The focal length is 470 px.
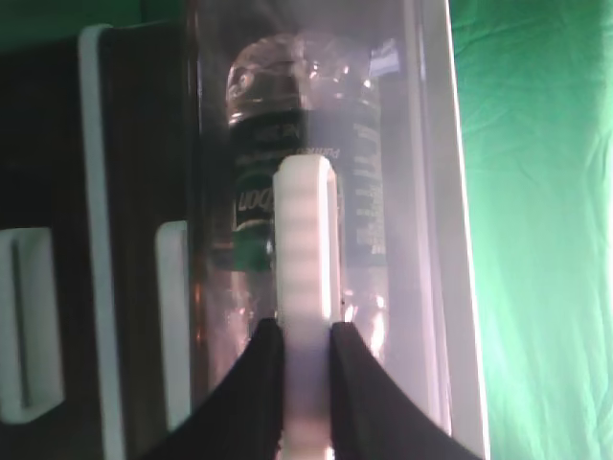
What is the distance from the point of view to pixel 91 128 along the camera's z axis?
281mm

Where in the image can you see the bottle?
(288, 125)

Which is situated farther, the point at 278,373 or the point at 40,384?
the point at 40,384

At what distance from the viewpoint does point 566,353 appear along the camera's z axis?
42.2cm

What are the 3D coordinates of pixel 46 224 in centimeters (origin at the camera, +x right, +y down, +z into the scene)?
(-15.6, 0.7, 28.2)

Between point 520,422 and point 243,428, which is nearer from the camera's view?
point 243,428

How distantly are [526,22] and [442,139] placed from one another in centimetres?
28.9

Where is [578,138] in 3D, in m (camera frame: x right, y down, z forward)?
(0.240, -0.066, 0.423)

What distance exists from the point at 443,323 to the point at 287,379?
0.469ft

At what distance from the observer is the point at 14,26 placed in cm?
35.5

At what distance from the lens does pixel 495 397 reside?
438 mm

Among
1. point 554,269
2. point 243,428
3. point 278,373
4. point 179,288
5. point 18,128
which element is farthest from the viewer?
point 554,269

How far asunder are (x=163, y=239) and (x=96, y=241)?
0.187 ft

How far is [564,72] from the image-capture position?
1.411 feet

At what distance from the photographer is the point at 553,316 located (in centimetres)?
42.5

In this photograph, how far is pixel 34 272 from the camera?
0.873 feet

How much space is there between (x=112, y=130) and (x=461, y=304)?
21.6 cm

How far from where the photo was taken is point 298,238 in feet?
0.349
